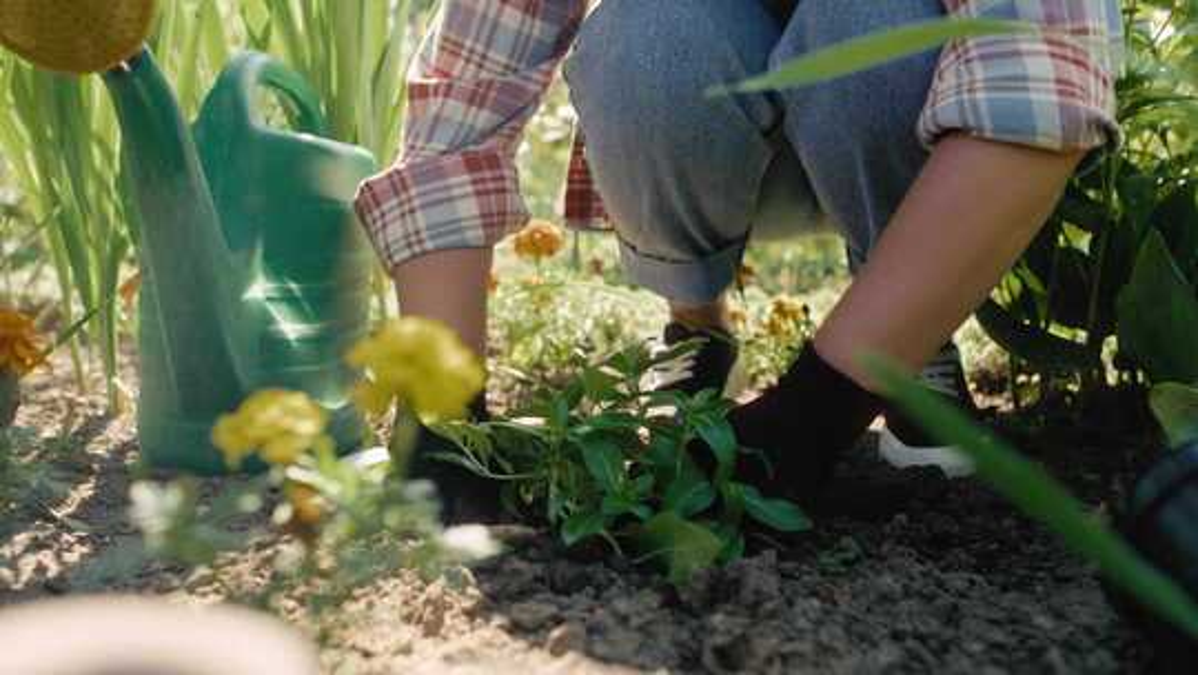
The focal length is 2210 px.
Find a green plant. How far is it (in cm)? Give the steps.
Pixel: (628, 467)
Endpoints: (438, 427), (806, 520)
Apparent size = sqrt((806 - 438)^2 + (520 - 427)^2) = 380 px
Actual size ≈ 29.9 cm
Depth = focal length * actual size / apparent size = 2210 * 29.9 / 380 = 173.9 cm
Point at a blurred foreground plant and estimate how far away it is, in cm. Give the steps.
Pixel: (325, 485)
Endpoints: (156, 556), (480, 387)
Apparent size = sqrt((480 - 156)^2 + (556 - 387)^2) = 365 px
Actual size ≈ 23.2 cm
Depth = focal length * actual size / apparent size = 2210 * 23.2 / 365 = 140.5 cm
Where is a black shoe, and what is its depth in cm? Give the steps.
Pixel: (915, 438)
Endpoints: (912, 465), (957, 349)
Apparent size = sqrt((957 - 912)^2 + (465 - 349)^2) = 124 px
Actual size ≈ 11.4 cm
Depth = focal length * actual size / apparent size = 2210 * 11.4 / 124 = 203.2 cm
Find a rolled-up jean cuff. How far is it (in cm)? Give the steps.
Pixel: (684, 274)
Endpoints: (624, 271), (735, 276)
Apparent size = sqrt((735 - 624)^2 + (276 - 271)^2) = 111 px
Actual size ≈ 11.0 cm
Depth = focal length * actual size / apparent size = 2210 * 11.0 / 111 = 219.0 cm
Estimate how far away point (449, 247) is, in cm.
190.2
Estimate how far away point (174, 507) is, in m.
1.36
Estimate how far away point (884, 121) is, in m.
1.88
